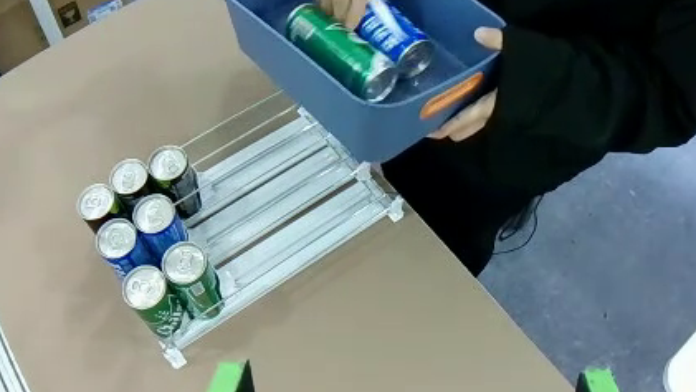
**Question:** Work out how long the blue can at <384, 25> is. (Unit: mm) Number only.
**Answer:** 93

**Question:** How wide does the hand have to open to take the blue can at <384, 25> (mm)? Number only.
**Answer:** 47

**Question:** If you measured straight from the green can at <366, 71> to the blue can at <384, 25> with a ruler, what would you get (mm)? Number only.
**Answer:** 62

